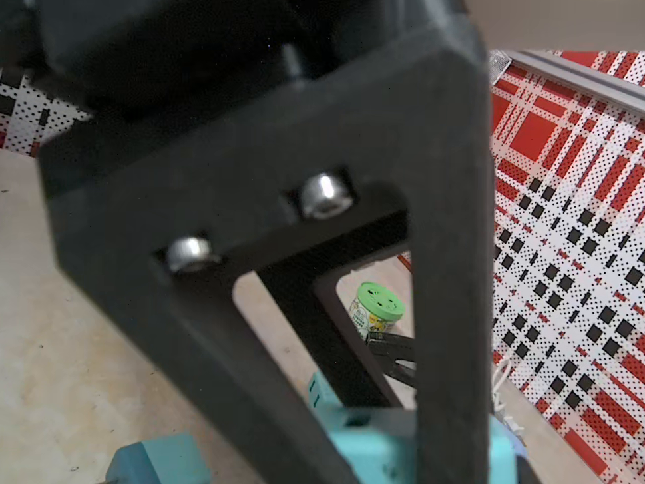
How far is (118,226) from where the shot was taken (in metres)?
0.067

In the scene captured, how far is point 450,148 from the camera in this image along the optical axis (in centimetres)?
5.2

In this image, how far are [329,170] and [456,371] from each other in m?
0.030

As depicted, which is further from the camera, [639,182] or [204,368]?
[639,182]

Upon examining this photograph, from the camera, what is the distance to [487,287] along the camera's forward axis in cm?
5.6

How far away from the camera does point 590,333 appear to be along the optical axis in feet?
2.133

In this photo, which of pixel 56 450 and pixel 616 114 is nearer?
pixel 56 450

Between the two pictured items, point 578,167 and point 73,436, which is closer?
point 73,436

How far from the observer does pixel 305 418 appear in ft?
0.242

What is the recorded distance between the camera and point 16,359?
346 millimetres

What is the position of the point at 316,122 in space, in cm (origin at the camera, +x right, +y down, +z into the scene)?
(0.0, -1.4, 5.6)

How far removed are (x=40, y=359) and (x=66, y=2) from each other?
1.169ft

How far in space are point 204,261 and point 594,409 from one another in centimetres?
75.3

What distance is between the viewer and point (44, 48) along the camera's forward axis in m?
0.062

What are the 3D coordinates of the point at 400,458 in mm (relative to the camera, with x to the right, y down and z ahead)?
(14, 34, 74)

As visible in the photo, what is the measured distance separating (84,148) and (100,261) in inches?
0.61

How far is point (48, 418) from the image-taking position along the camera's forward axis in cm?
31.8
